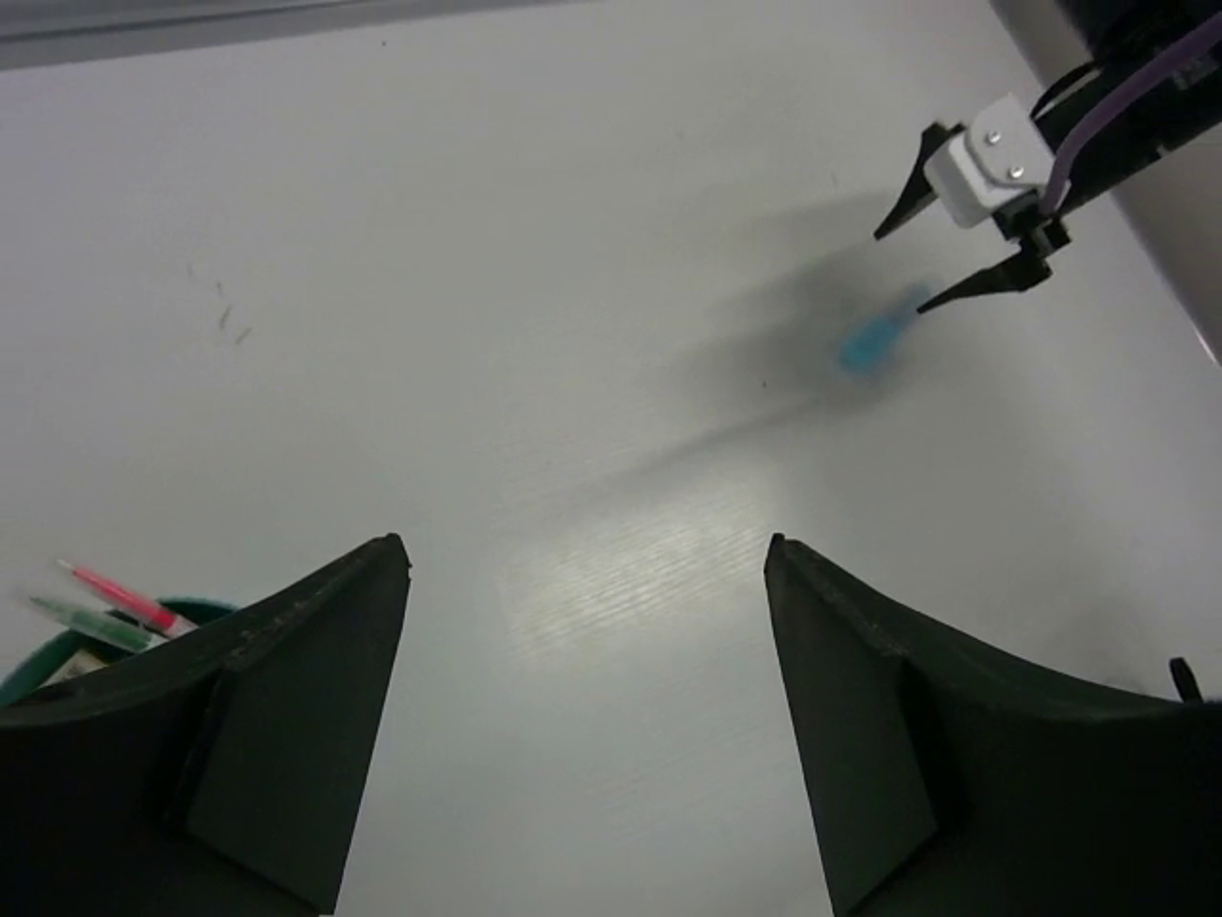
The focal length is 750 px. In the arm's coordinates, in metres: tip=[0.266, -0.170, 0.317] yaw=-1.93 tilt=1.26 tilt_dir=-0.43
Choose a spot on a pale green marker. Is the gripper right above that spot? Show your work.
Pale green marker: pixel (79, 619)
Where the gripper would land: (488, 687)
Error right in the image: about -0.174 m
Error up in the image: about 0.015 m
Image right, in the arm's axes = (cos(yaw), sin(yaw)) = (cos(-1.93), sin(-1.93)) = (-0.352, -0.936)
Image up, in the arm's axes = (-sin(yaw), cos(yaw)) = (0.936, -0.352)
Move = error right * image right + error up * image up = -0.174 * (-0.352, -0.936) + 0.015 * (0.936, -0.352) = (0.075, 0.158) m
New position = tip + move = (0.266, -0.170) + (0.075, 0.158) = (0.341, -0.012) m
Length of the move = sqrt(0.075^2 + 0.158^2) = 0.175 m
Lined up (within 0.02 m)? 0.175 >= 0.02, so no
